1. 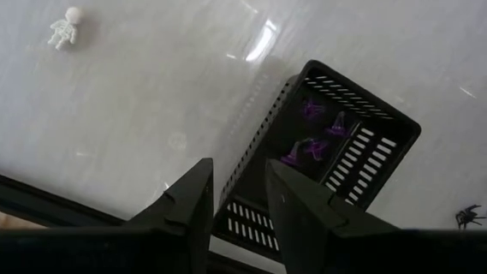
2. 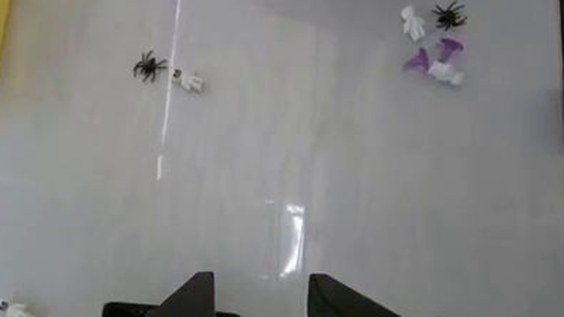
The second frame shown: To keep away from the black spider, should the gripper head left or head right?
Right
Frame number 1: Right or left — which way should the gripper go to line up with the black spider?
Right
